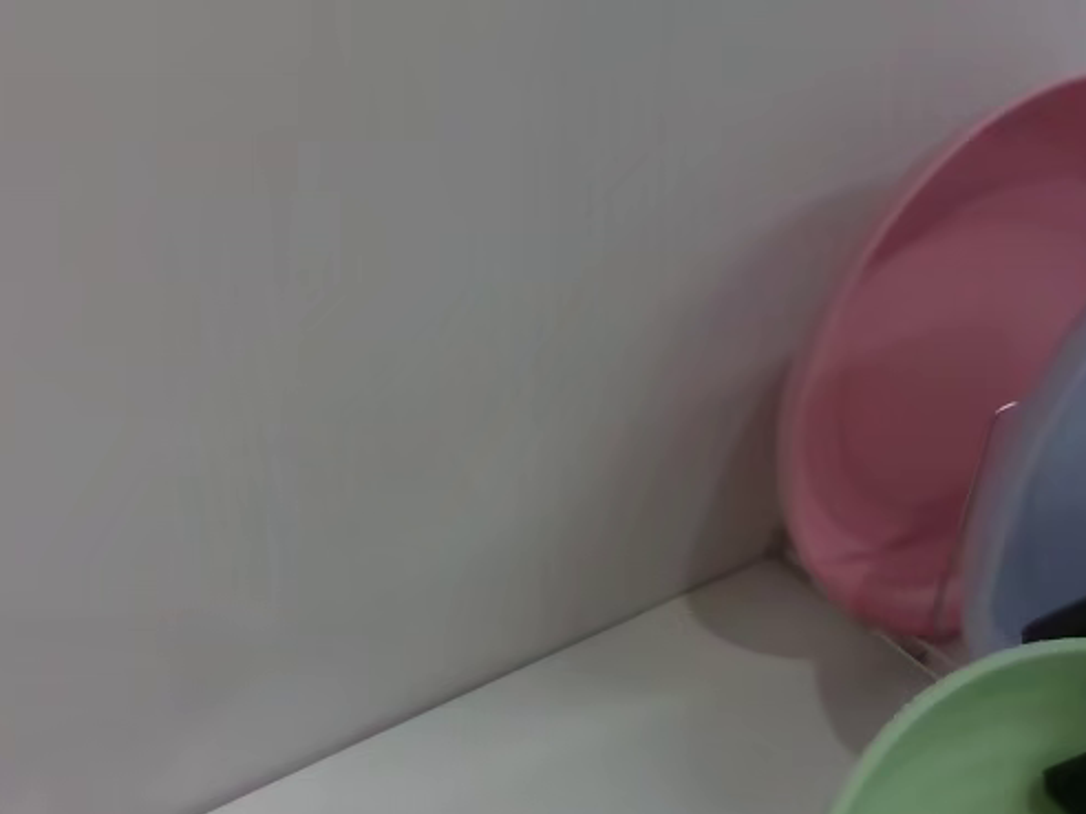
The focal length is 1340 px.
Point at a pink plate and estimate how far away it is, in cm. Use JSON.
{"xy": [1020, 226], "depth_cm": 44.8}
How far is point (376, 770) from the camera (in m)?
0.480
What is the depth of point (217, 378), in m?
0.366
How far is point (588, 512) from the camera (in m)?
0.479
